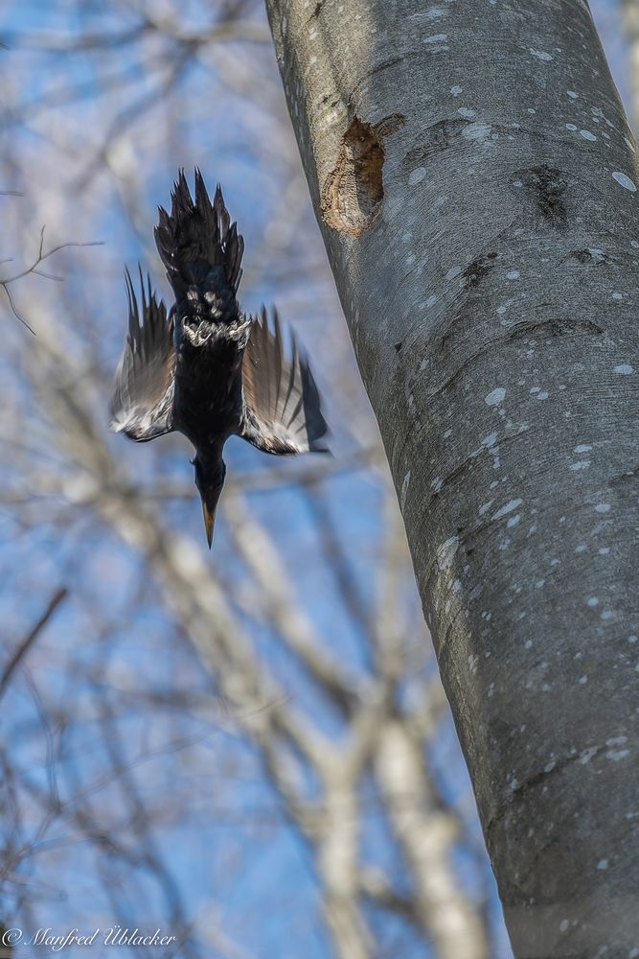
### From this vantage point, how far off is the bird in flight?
Around 6.8 feet.

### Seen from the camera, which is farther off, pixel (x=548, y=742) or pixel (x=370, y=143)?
Pixel (x=370, y=143).

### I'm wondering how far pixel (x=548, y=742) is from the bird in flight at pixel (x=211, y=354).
Around 3.3 feet.

